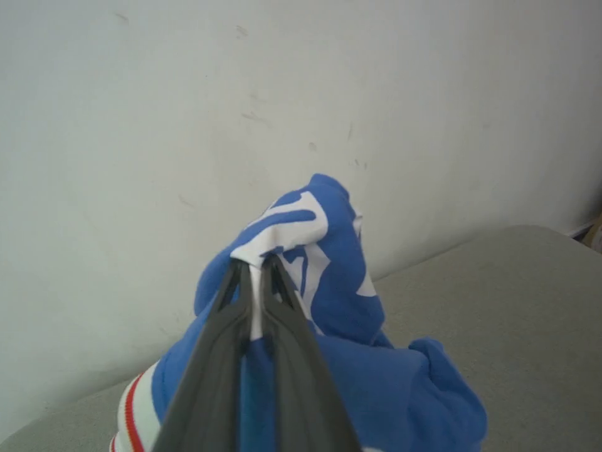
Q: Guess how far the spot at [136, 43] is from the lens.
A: around 29.1 cm
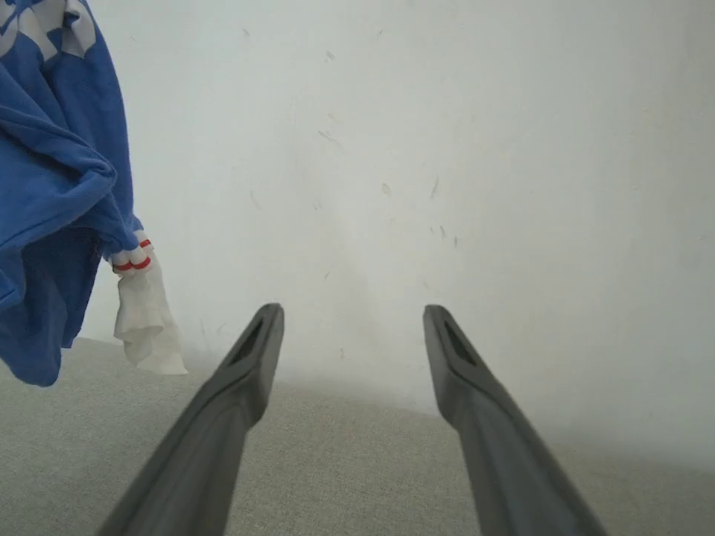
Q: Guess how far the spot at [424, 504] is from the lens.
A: around 29.9 cm
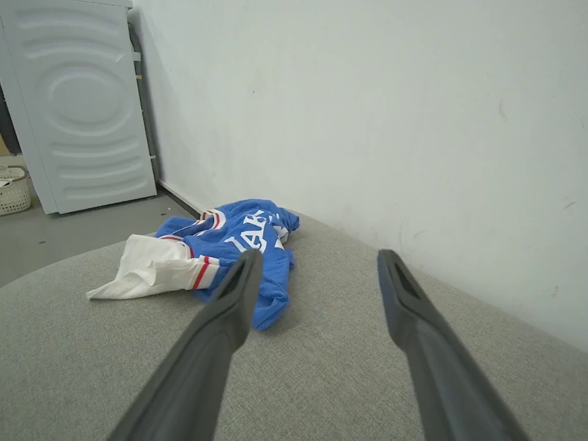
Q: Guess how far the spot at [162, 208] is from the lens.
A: around 154.3 cm
